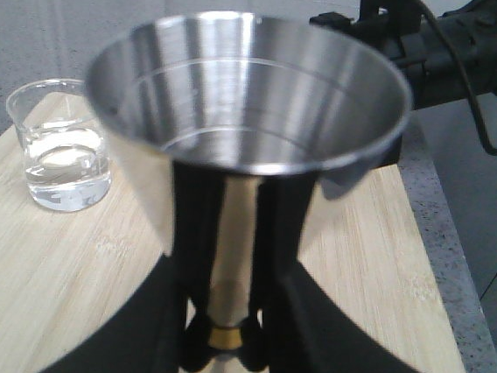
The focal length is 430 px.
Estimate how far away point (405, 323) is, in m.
0.205
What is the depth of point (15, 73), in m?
0.422
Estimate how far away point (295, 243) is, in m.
0.076
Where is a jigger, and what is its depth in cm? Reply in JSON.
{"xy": [245, 120], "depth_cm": 11.9}
